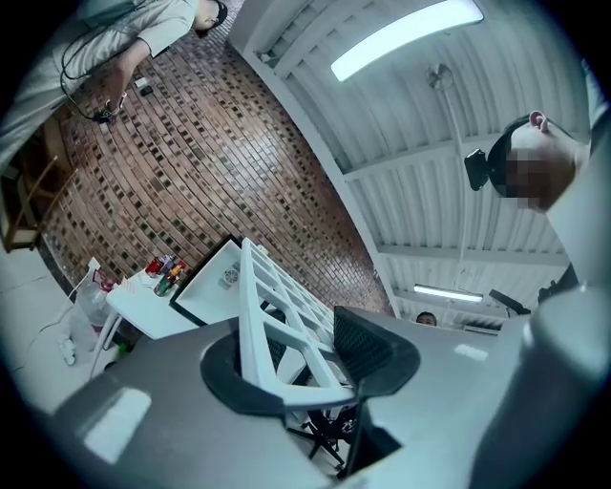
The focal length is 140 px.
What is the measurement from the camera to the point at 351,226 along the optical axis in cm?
189.0

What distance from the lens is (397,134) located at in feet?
3.750

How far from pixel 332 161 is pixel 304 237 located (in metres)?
1.019

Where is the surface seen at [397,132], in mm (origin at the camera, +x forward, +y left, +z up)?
(1126, -930, 1124)

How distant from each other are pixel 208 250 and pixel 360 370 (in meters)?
1.085

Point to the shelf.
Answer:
(277, 315)

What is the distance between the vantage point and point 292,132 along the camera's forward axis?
1247 millimetres

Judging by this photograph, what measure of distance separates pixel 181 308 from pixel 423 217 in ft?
8.398

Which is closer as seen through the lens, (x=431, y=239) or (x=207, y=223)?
(x=207, y=223)

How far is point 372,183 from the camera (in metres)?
1.797

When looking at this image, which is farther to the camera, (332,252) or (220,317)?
(332,252)

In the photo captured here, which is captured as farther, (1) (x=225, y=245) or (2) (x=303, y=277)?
(2) (x=303, y=277)

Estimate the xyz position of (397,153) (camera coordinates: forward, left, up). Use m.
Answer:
(1.286, -0.993, 0.969)

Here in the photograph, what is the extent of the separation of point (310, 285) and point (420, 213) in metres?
1.728

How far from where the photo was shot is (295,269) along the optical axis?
4.441 feet

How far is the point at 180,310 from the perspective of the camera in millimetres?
532

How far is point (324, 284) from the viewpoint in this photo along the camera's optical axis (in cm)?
160.9

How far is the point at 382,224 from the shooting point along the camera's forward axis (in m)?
2.238
